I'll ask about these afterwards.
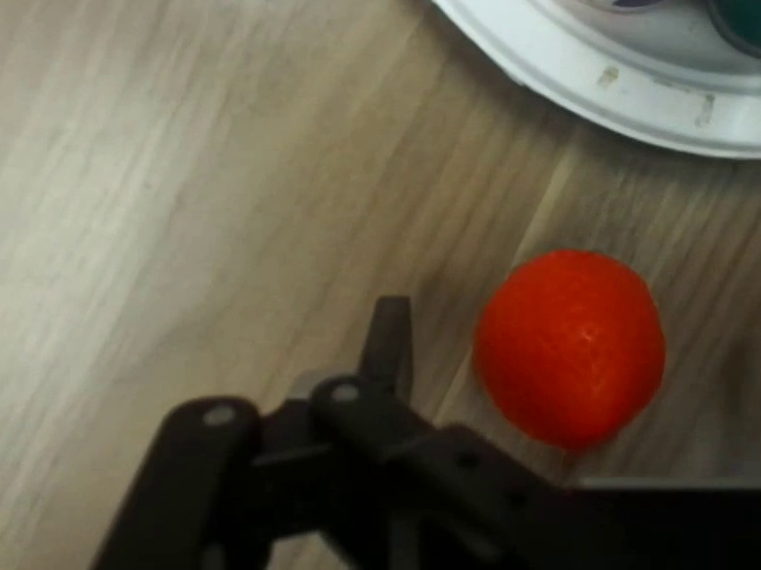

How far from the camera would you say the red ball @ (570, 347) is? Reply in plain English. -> That's 14.6 cm.
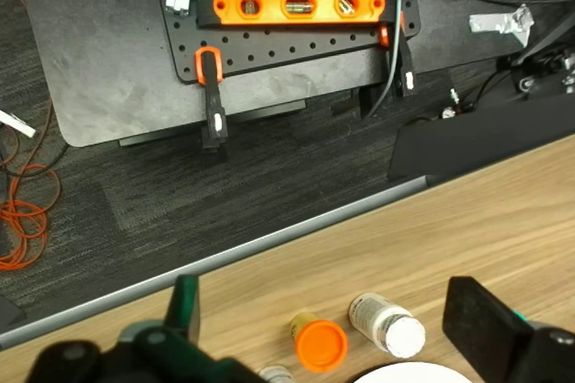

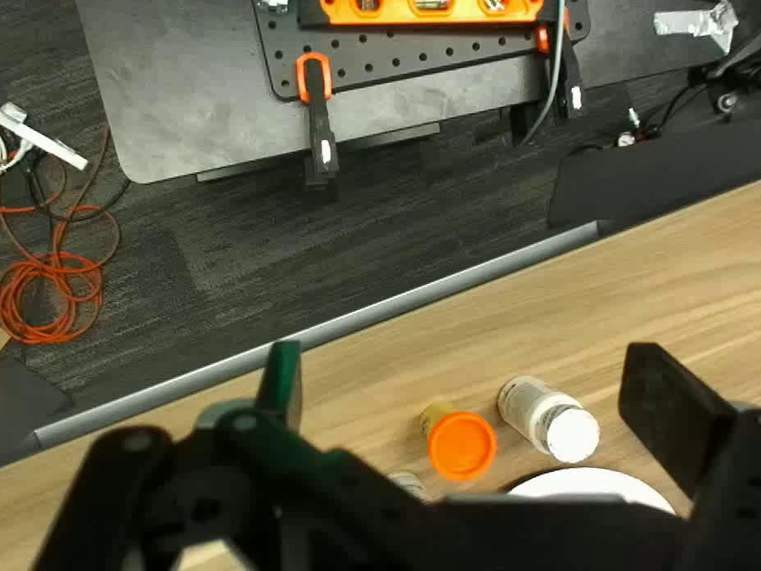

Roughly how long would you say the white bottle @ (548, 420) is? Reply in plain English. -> About 8.8 cm.
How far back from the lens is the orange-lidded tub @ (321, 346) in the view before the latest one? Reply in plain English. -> Depth: 45.1 cm.
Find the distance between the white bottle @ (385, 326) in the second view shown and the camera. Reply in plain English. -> 43.4 cm.
